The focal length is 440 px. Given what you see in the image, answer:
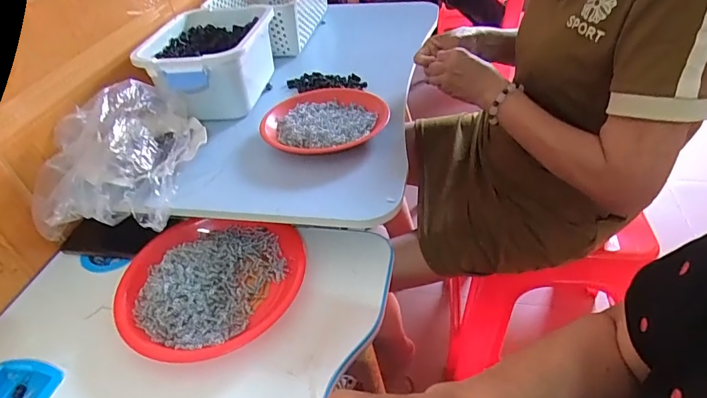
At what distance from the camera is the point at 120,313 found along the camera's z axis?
525 mm

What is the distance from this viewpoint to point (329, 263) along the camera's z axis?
573 mm

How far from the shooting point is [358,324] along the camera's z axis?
20.09 inches

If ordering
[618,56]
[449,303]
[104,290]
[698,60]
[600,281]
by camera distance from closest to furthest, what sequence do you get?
[698,60], [618,56], [104,290], [600,281], [449,303]

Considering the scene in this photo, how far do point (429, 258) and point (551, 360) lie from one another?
433 millimetres

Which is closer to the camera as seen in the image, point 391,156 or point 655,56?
point 655,56

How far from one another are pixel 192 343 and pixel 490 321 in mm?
609

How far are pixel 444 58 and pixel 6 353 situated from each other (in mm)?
707

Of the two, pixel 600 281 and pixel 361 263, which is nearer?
pixel 361 263

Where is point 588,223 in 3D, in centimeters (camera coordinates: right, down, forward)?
(37.7, 4.0, 70.8)

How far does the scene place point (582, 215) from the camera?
704mm

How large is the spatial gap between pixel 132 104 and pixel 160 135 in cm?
7.0

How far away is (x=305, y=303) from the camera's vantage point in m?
0.53

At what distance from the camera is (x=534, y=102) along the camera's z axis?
25.15 inches

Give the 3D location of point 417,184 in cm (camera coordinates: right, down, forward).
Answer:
(14.5, -3.4, 100.8)

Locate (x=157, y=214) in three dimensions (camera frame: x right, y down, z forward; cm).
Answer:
(-26.1, 2.1, 58.8)

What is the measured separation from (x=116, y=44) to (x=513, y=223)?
3.038 ft

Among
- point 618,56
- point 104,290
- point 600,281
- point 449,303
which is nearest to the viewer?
point 618,56

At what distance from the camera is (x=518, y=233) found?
724 mm

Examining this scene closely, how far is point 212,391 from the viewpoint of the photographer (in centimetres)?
45.6

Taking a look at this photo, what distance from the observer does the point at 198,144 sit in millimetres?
675

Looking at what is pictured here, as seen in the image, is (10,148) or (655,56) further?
(10,148)

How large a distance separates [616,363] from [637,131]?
28.5cm
